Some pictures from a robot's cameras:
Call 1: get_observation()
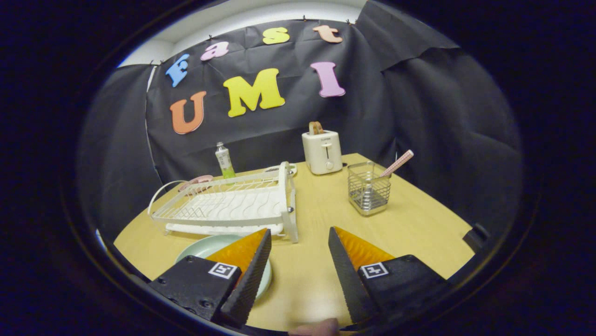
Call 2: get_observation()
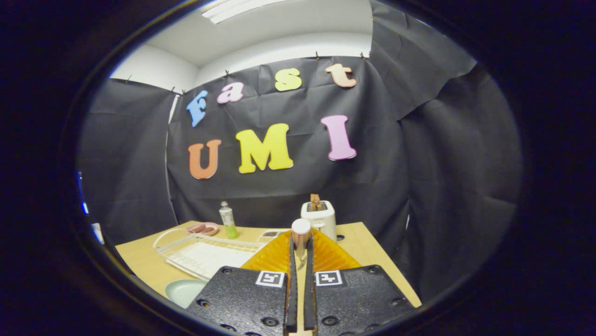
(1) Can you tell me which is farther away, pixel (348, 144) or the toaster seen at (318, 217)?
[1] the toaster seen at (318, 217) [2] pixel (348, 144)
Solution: 2
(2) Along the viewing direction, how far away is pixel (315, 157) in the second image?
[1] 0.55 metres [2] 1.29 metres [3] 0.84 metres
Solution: 3
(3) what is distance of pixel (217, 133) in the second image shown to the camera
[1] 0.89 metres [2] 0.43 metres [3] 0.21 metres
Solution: 1
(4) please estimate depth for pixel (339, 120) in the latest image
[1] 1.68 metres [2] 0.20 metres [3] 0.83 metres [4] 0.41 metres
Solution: 3
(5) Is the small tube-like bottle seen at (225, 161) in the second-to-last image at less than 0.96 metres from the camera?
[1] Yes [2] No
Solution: 1
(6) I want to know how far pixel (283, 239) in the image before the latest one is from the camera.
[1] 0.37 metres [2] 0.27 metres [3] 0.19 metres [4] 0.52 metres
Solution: 2
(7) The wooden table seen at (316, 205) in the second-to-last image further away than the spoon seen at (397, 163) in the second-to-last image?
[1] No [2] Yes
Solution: 2
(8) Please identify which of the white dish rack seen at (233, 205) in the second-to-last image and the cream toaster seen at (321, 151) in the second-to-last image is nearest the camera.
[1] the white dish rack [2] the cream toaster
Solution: 1
